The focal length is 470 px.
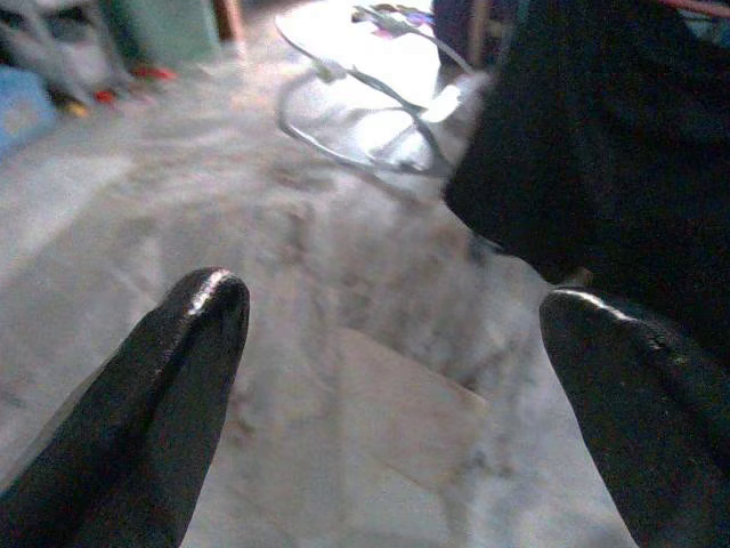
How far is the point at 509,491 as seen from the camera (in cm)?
75.3

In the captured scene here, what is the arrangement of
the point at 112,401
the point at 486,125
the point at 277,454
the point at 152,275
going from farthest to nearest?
the point at 152,275 → the point at 277,454 → the point at 486,125 → the point at 112,401

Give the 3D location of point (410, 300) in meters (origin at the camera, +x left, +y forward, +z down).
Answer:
(-0.087, 1.019, 0.061)

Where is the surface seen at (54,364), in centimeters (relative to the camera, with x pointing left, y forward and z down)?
(63.7, 92.9, 18.5)

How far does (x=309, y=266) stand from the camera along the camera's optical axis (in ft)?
3.611

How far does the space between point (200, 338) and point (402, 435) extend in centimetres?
80.3

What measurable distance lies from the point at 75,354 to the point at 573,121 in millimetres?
991

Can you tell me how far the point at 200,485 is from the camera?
80mm

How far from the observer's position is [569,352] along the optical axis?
3.63 inches

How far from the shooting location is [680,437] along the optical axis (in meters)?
0.063

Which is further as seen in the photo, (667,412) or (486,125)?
(486,125)

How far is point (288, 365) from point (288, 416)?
0.104m

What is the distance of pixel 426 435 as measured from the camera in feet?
2.694

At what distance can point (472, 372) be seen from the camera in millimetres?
897

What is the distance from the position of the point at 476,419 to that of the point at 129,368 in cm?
84.2

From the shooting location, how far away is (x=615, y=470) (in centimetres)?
7.8

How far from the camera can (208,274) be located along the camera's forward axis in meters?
0.093

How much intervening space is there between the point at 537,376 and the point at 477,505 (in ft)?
0.894

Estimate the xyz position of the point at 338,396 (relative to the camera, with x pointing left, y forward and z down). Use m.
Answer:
(0.060, 0.873, 0.232)

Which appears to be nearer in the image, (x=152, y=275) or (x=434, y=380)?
(x=434, y=380)

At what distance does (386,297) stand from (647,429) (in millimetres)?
960

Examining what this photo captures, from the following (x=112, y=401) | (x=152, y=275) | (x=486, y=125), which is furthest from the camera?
(x=152, y=275)

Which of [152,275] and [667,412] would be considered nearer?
[667,412]
